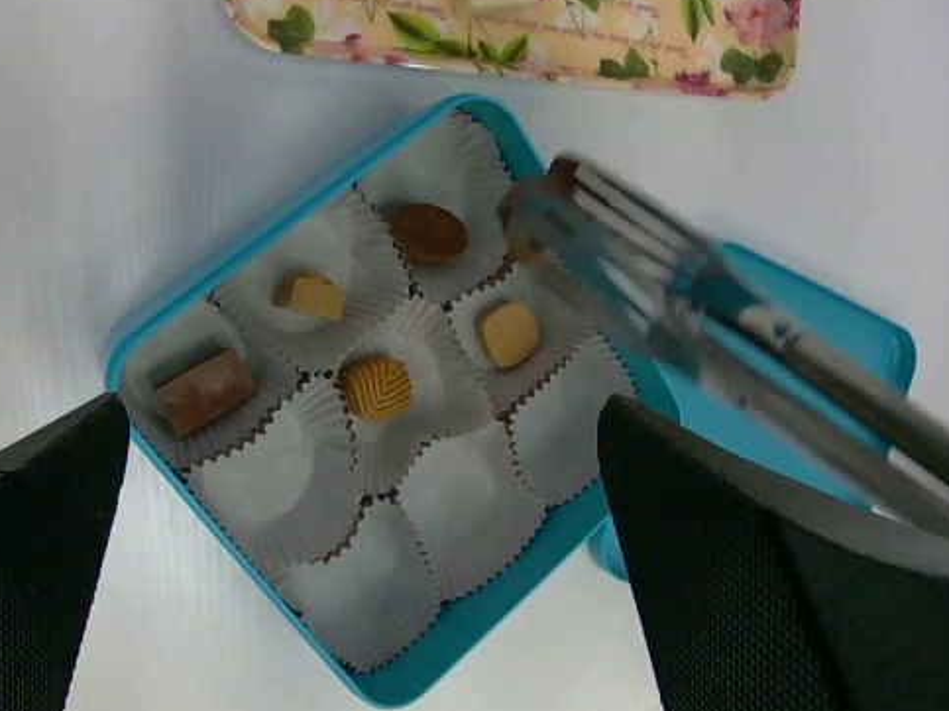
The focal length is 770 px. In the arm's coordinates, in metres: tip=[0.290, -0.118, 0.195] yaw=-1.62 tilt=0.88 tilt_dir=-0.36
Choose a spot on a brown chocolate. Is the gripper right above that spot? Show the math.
Brown chocolate: at (201, 395)
Spot straight below the gripper: (217, 345)
Error right in the picture ≈ -0.007 m
Error up in the picture ≈ -0.018 m
Picture right, in the arm's axes = (cos(yaw), sin(yaw)) = (cos(-1.62), sin(-1.62)) = (-0.049, -0.999)
Picture up, in the arm's axes = (-sin(yaw), cos(yaw)) = (0.999, -0.049)
Move = error right · picture right + error up · picture up = -0.007 · (-0.049, -0.999) + (-0.018) · (0.999, -0.049) = (-0.018, 0.008) m
New position = tip + move = (0.290, -0.118) + (-0.018, 0.008) = (0.272, -0.110) m
Distance to move = √((-0.018)² + 0.008²) = 0.01970 m
Lined up (within 0.02 m)? 0.01970 < 0.02, so yes
